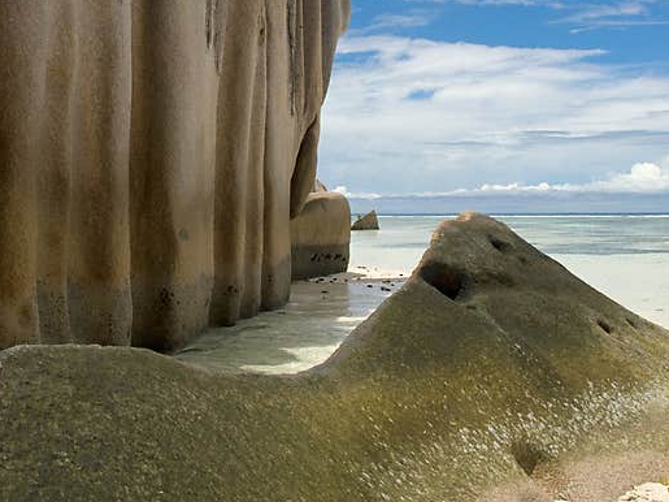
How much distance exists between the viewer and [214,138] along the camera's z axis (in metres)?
6.39

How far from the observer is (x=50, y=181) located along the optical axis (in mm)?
4317

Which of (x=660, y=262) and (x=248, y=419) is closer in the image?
(x=248, y=419)

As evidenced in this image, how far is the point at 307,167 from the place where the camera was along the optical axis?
400 inches

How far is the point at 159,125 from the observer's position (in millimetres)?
5378

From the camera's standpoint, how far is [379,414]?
2.39 meters

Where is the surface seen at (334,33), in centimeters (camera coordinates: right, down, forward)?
(0, -276, 1039)

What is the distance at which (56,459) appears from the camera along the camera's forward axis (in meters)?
1.57

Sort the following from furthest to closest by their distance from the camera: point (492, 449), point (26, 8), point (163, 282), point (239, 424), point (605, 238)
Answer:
point (605, 238) > point (163, 282) > point (26, 8) > point (492, 449) > point (239, 424)

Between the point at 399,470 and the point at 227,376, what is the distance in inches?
20.6

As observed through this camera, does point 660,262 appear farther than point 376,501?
Yes

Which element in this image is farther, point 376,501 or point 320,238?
point 320,238

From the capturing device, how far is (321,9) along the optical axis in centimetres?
988

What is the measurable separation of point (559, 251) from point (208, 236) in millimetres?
14878

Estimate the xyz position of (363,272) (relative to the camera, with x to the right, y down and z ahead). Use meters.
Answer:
(0.43, 0.32, 12.57)

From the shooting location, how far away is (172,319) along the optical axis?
559 centimetres

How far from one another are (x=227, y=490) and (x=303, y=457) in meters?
0.31

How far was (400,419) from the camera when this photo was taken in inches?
95.8

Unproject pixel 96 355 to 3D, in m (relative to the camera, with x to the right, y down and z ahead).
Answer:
(-0.53, 0.23, 1.85)

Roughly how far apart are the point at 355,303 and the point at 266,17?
3046 millimetres

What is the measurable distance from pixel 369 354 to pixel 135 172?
323cm

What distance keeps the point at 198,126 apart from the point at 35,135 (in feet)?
6.01

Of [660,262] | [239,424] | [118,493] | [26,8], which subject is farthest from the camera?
[660,262]
